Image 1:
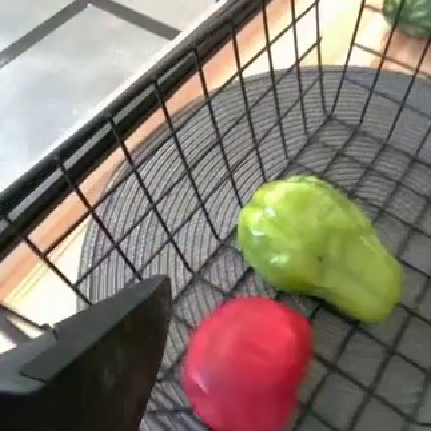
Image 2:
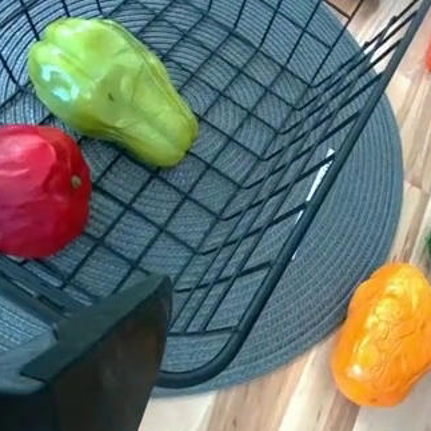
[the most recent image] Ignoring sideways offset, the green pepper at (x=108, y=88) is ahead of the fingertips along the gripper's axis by 0.152 metres.
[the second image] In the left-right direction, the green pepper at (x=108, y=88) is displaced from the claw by 0.103 metres left.
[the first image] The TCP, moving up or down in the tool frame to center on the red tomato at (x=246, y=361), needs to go 0.069 metres down.
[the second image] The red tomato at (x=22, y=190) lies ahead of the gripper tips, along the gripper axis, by 0.096 metres.
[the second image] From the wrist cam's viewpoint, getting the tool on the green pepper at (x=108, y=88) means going up.
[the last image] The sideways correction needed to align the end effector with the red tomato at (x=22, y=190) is 0.129 metres left.
